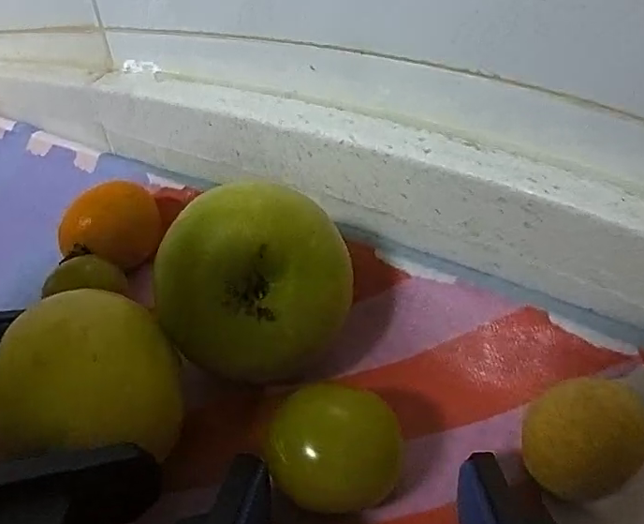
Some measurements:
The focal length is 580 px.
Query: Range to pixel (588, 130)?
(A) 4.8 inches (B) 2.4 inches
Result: A
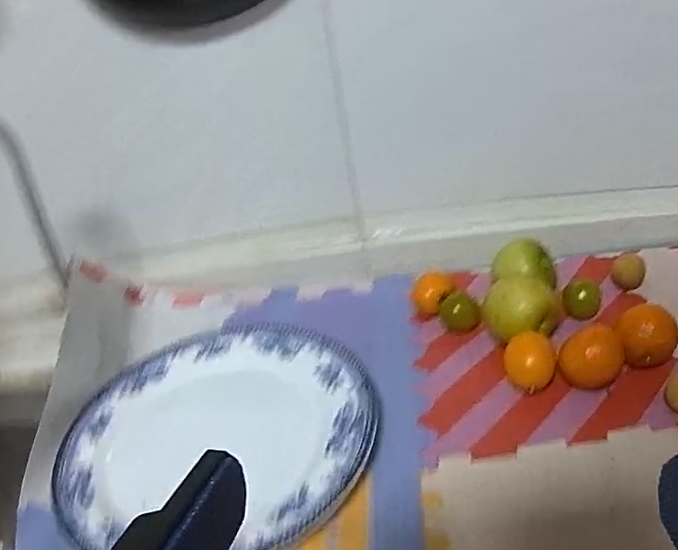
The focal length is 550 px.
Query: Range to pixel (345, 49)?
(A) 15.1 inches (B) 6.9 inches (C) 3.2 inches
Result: A
